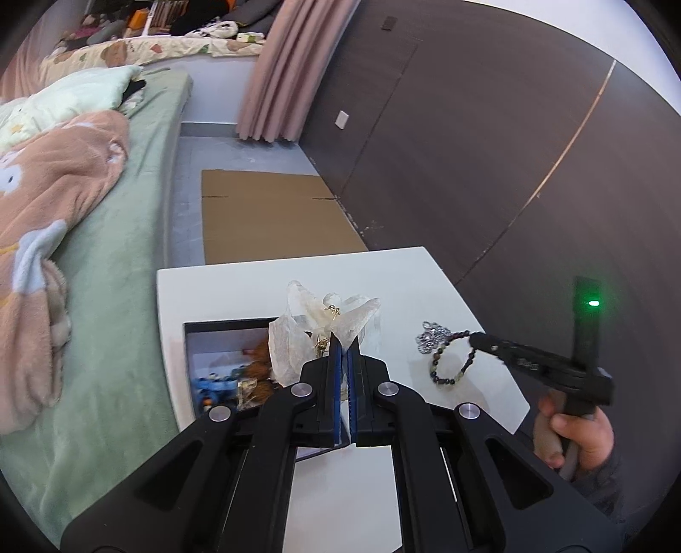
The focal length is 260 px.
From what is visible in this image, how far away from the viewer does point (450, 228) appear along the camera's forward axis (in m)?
0.82

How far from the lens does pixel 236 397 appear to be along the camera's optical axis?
18.2cm

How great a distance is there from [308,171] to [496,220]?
1.14 m

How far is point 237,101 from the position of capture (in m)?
1.29

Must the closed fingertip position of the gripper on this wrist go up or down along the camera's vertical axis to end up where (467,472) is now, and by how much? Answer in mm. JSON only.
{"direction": "down", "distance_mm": 18}

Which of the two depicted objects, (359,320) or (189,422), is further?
(189,422)

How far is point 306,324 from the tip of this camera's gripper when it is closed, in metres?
0.02

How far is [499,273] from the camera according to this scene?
2.255 feet

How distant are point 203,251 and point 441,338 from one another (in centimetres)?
81.8

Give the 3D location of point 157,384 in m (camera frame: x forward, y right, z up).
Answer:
(0.184, -0.172, -0.104)

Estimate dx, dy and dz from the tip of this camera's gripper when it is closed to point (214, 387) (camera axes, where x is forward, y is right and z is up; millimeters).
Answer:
(36, -94, -51)

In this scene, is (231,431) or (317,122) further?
(317,122)

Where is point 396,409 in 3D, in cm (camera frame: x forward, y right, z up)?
(7.1, 1.7, -4.1)

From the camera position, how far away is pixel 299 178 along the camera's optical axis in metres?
1.39

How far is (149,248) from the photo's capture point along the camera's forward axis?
278 millimetres

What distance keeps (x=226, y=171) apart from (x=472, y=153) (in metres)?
1.14

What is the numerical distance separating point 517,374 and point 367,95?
133.1cm

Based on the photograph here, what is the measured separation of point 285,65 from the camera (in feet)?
3.67

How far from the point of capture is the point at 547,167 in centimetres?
51.3

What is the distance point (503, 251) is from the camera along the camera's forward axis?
672 mm

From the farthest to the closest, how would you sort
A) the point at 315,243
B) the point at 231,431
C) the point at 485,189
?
the point at 315,243
the point at 485,189
the point at 231,431

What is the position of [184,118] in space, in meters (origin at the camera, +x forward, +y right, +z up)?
(1.196, -0.968, 0.958)

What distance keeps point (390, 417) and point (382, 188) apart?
109.2 cm

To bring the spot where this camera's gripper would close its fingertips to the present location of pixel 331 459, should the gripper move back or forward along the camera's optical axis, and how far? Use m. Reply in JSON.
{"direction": "forward", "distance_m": 0.067}

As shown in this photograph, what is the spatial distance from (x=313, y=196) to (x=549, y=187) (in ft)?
3.54

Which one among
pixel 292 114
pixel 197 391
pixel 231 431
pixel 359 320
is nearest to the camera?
pixel 231 431

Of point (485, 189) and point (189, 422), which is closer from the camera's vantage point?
point (189, 422)
